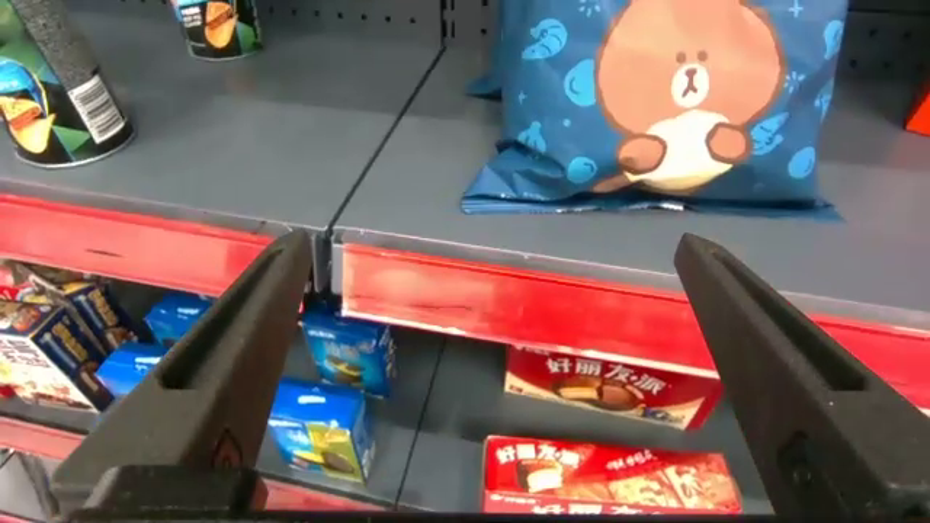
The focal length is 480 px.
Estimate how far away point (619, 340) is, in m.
0.244
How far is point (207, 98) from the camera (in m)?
0.376
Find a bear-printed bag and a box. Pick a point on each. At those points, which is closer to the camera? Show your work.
Bear-printed bag: pixel (666, 93), depth: about 24.1 cm
Box: pixel (550, 477), depth: about 47.3 cm
Compare the depths: 24.1 < 47.3
Closer: bear-printed bag
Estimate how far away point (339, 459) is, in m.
0.526
